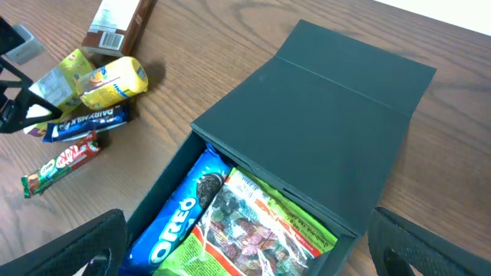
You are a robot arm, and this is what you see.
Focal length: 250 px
> Quick one: fingertip distance to the Oreo pack near 173,222? Roughly is fine.
That's about 22 centimetres.
> Looking at the image, how far left or right of the fingertips is the green packet near 253,229? Roughly is fine.
About 1 centimetre to the right, I think.
> Are my fingertips within 20 centimetres of the lid near 322,100?
No
> quick one: wrist camera frame, up or down for the fingers to point at the green packet near 253,229
Looks like down.
> Would the gripper still be short of the green packet near 253,229 after advancing 10 centimetres in the direction it points?
Yes
